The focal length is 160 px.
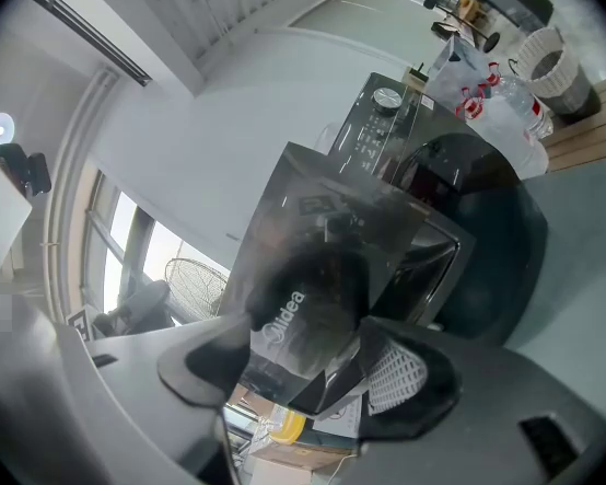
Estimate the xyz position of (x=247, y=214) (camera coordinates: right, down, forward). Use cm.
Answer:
(-38.4, -19.7, 110.9)

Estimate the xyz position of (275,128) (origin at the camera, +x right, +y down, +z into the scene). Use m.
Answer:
(-0.209, -0.842, 1.071)

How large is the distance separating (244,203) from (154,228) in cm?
137.5

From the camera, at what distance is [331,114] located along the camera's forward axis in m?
1.04

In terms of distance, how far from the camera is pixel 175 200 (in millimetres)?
1148

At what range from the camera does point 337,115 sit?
1.04 metres

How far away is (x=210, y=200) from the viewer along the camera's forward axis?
1.12m

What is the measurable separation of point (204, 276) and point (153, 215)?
2.375ft

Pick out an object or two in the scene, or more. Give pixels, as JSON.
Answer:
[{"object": "panel", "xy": [307, 289]}]

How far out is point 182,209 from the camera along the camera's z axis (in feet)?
3.76

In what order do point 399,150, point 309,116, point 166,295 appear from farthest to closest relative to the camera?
point 309,116
point 399,150
point 166,295

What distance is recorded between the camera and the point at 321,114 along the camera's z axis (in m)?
1.04

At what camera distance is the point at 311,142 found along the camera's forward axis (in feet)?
3.48

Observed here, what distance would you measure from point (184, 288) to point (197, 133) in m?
1.52

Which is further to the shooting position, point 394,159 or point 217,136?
point 217,136

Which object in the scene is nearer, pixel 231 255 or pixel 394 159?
pixel 394 159

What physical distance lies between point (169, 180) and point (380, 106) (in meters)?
1.60

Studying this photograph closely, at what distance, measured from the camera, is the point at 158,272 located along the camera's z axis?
5.138ft
